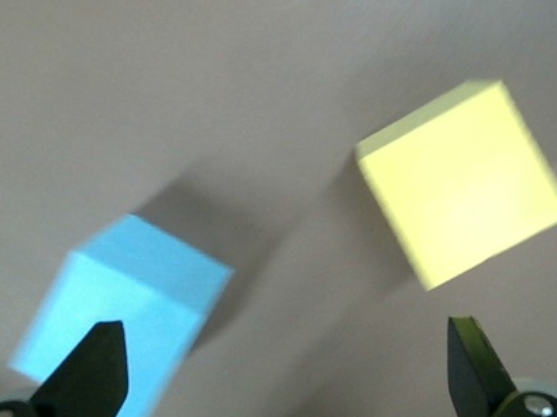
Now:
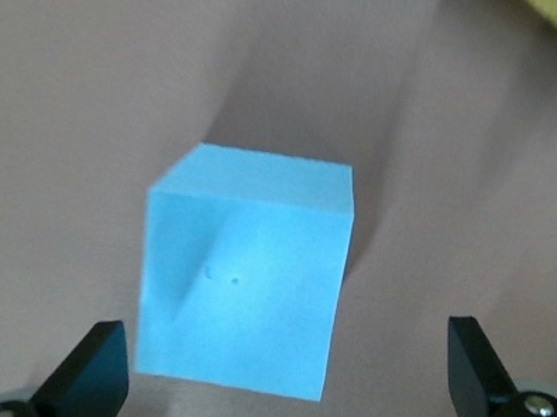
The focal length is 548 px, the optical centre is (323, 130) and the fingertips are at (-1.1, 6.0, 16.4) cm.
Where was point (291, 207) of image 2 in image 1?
[163, 295]
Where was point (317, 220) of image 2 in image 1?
[180, 311]
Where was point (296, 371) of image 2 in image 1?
[130, 407]
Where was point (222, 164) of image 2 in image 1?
[138, 240]
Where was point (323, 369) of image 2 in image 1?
[152, 412]
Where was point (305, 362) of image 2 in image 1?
[139, 403]
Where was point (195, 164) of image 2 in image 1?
[118, 234]
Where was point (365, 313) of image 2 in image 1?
[203, 379]
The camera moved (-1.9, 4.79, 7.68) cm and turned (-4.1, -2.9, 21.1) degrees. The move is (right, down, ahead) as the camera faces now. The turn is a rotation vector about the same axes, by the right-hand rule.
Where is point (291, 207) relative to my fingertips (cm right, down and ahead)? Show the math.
Match in image 1: (163, 295)
Lens distortion: small
Corrected for the turn = (163, 295) rotated by (4.1, 2.9, -21.1) degrees = (256, 292)
Disparity in y = 292 - 207 = 85 px
Pixels from centre = 292 - 130 = 162 px
Depth = (focal length · move down - pixels from centre · move ahead) / disparity = (548 · 4.79 - 162 · 7.68) / 85 = (2624.92 - 1244.16) / 85 = 1380.76 / 85 = 16.2 cm
Right of the camera = (x - centre x) · depth / focal length = (291 - 323) · 16.2 / 548 = -0.9 cm
Down from the camera = (y - centre y) · depth / focal length = (207 - 130) · 16.2 / 548 = 2.3 cm
Offset = (right, down, depth) - fingertips = (-0.9, 2.3, 16.2) - (-1.1, 6.0, 16.4) = (0.2, -3.7, -0.2) cm
If I closed now, would that point be between the fingertips? no
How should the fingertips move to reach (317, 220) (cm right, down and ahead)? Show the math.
Match in image 1: (180, 311)
Lens distortion: small
Corrected for the turn = (180, 311) rotated by (4.1, 2.9, -21.1) degrees = (277, 301)
Disparity in y = 301 - 220 = 81 px
Pixels from centre = 301 - 130 = 171 px
Depth = (focal length · move down - pixels from centre · move ahead) / disparity = (548 · 4.79 - 171 · 7.68) / 81 = (2624.92 - 1313.28) / 81 = 1311.64 / 81 = 16.2 cm
Right of the camera = (x - centre x) · depth / focal length = (317 - 323) · 16.2 / 548 = -0.2 cm
Down from the camera = (y - centre y) · depth / focal length = (220 - 130) · 16.2 / 548 = 2.7 cm
Offset = (right, down, depth) - fingertips = (-0.2, 2.7, 16.2) - (-1.1, 6.0, 16.4) = (0.9, -3.3, -0.2) cm
If I closed now, would that point be between the fingertips? no
